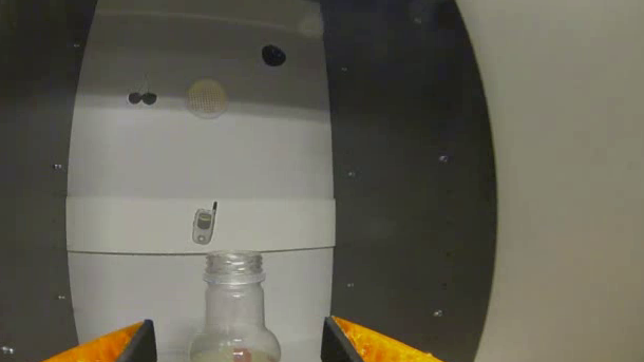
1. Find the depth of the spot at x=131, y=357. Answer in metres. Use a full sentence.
The estimated depth of the spot at x=131, y=357 from the camera is 0.096 m.
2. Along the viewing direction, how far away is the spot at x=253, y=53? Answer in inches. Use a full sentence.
From the lens, the spot at x=253, y=53 is about 16.0 in away.
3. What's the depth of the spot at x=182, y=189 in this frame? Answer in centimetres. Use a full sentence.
Along the camera's viewing axis, the spot at x=182, y=189 is 34.6 cm out.
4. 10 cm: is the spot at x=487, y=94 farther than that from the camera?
yes
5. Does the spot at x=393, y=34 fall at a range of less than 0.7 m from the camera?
yes
